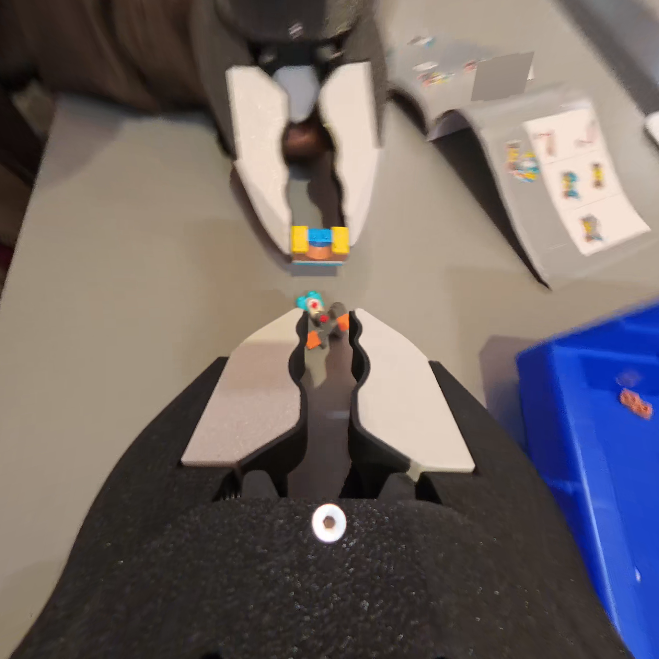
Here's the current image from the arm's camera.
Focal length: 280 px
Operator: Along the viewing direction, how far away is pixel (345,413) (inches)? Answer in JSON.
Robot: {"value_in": 6.6}
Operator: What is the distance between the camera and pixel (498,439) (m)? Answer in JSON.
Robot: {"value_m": 0.070}
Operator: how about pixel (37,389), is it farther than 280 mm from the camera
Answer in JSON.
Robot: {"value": false}
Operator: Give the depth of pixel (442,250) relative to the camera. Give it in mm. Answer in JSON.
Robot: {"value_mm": 214}
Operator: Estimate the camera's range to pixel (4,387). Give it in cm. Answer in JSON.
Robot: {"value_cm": 16.1}
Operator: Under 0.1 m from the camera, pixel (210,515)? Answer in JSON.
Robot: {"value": true}
